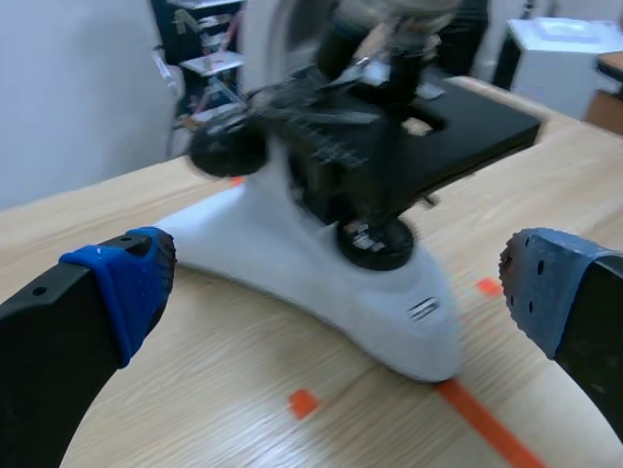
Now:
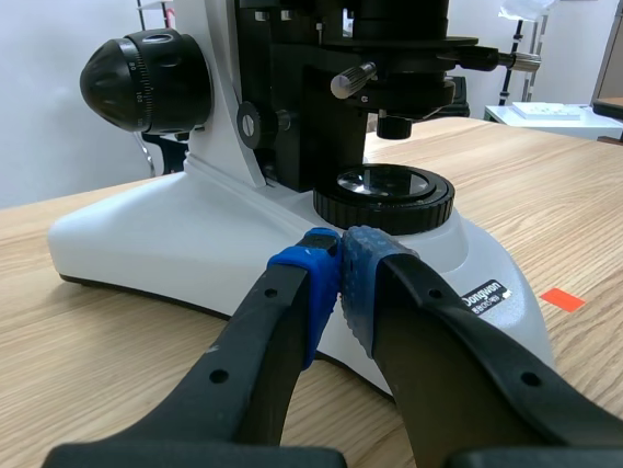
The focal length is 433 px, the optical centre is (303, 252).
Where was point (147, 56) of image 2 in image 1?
[232, 139]
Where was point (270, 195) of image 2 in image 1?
[308, 230]
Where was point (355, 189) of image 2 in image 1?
[359, 238]
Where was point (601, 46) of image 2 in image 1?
out of view
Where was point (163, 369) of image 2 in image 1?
[242, 327]
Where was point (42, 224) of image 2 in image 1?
[128, 201]
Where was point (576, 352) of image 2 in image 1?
[485, 325]
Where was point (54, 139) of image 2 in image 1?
[79, 62]
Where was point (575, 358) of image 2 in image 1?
[483, 329]
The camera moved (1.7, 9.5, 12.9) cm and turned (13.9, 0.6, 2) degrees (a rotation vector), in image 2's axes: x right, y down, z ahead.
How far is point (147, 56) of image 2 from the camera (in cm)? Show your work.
In image 1: (232, 139)
Lens distortion: small
Corrected for the turn = (232, 139) rotated by (-13.9, -0.6, -2) degrees = (228, 249)
Disparity in y = 249 − 56 = 193 px
Pixels from centre = 249 − 252 = -3 px
Depth = (focal length × move down − pixels from centre × move ahead) ÷ disparity = (433 × 9.5 − (-3) × 12.9) ÷ 193 = (4113.5 − (-38.7)) ÷ 193 = 4152.2 ÷ 193 = 21.5 cm
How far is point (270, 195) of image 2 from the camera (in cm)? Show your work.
In image 1: (308, 230)
Lens distortion: small
Corrected for the turn = (308, 230) rotated by (-13.9, -0.6, -2) degrees = (305, 336)
Disparity in y = 336 − 195 = 141 px
Pixels from centre = 336 − 252 = 84 px
Depth = (focal length × move down − pixels from centre × move ahead) ÷ disparity = (433 × 9.5 − 84 × 12.9) ÷ 141 = (4113.5 − 1083.6) ÷ 141 = 3029.9 ÷ 141 = 21.5 cm
